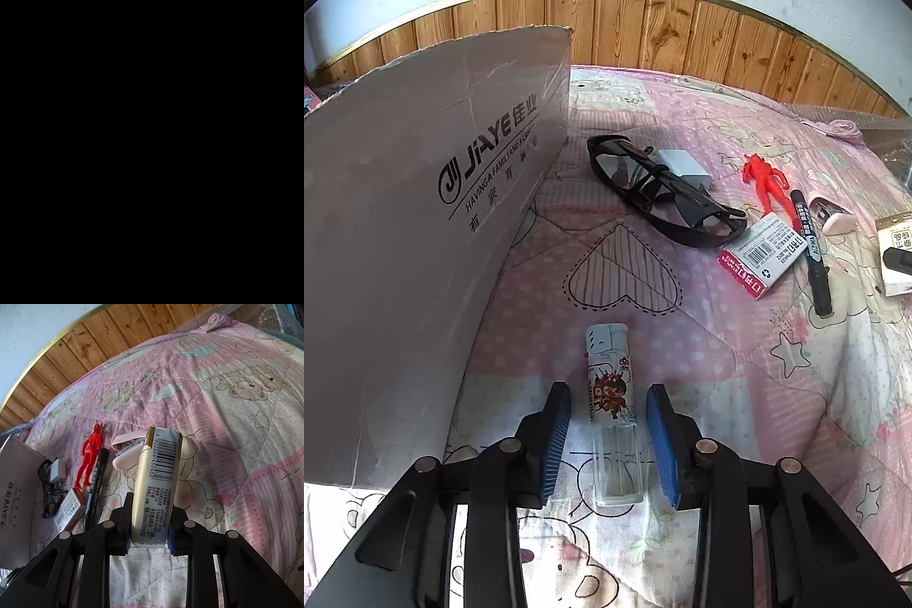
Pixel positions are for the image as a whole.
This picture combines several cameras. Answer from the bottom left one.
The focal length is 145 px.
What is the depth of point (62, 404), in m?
0.462
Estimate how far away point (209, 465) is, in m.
0.144
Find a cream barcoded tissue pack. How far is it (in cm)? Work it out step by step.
Position in the image: (157, 486)
Edges: (135, 484), (175, 491)
Size in the image = sqrt((175 - 135)^2 + (491 - 484)^2) = 41 px
Actual size ≈ 2.3 cm
Depth = focal length * actual size / size in the image = 145 * 2.3 / 41 = 8.1 cm
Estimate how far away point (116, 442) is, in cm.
18.8
